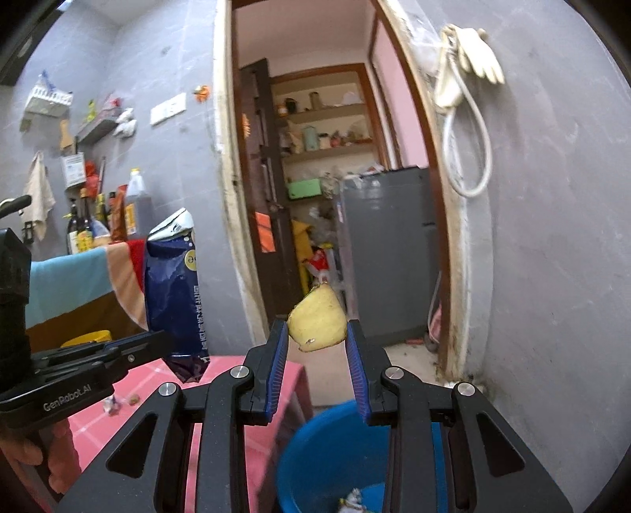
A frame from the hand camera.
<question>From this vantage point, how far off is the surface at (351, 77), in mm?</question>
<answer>1710 mm from the camera.</answer>
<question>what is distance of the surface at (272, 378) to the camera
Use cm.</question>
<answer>Somewhere near 7.9 cm.</answer>
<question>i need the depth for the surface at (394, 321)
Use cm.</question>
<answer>114.3 cm or so.</answer>
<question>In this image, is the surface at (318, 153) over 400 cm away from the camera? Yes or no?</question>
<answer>No.</answer>
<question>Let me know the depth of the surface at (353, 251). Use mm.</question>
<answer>It's 1084 mm away.</answer>
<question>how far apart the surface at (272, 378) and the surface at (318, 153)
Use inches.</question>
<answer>I'd say 80.5 in.</answer>
